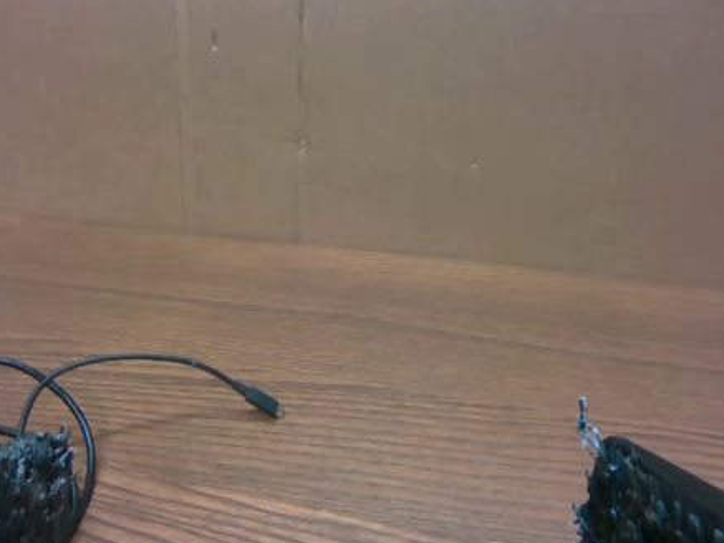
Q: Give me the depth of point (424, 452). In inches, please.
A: 14 in
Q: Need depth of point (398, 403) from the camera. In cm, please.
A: 39 cm
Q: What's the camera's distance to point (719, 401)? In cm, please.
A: 42 cm
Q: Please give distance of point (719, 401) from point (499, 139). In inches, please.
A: 12 in
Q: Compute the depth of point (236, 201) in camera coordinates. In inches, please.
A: 25 in
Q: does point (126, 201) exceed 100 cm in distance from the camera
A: No
